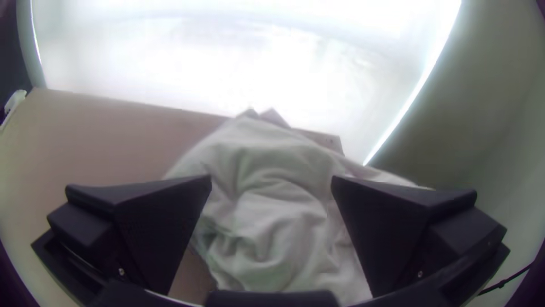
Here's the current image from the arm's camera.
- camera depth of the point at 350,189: 0.085 meters
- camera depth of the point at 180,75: 0.552 meters
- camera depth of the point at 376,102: 0.549 meters
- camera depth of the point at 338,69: 0.496 meters
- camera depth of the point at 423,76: 0.455 meters
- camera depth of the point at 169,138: 0.310 meters
